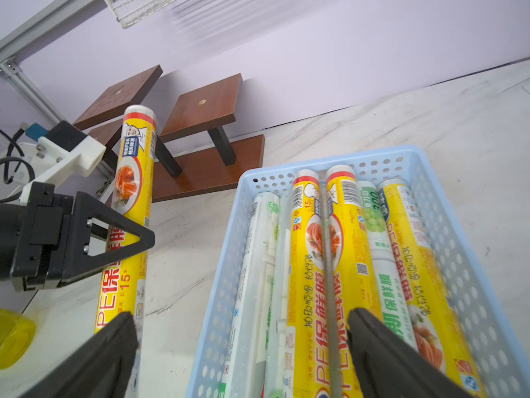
How far apart are the jaw tips and the basket at (503, 369) in centimeters?
Answer: 21.8 centimetres.
